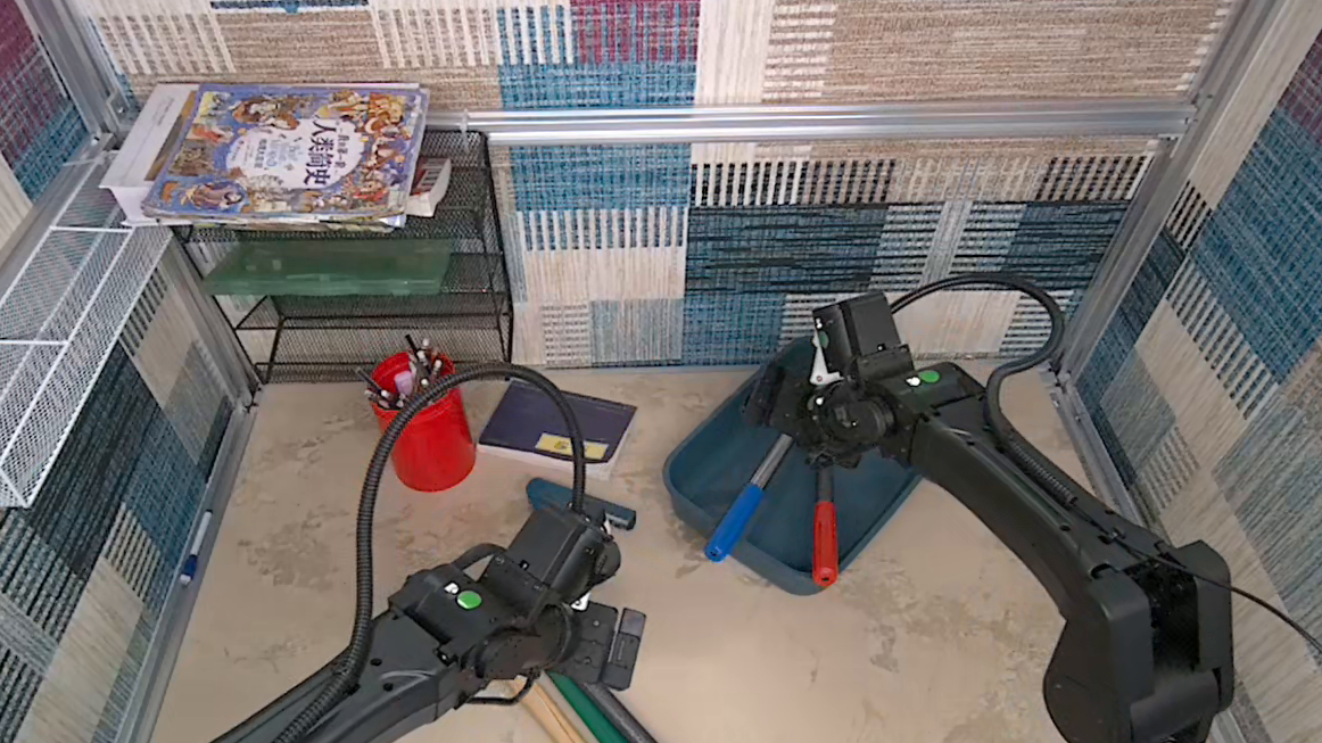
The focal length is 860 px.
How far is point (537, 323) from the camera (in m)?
1.213
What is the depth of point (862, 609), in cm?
100.0
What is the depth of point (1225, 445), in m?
0.964
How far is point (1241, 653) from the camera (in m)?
0.946
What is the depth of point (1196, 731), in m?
0.539
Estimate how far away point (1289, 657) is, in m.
0.876
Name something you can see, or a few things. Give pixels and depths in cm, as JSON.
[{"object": "black wire mesh shelf", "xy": [474, 303], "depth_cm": 117.0}]
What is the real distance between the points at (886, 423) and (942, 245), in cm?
56.8
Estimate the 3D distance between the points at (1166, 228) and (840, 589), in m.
0.599
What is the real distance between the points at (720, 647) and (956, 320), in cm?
61.7
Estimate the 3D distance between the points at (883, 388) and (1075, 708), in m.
0.260
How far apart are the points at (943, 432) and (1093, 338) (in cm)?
73.2
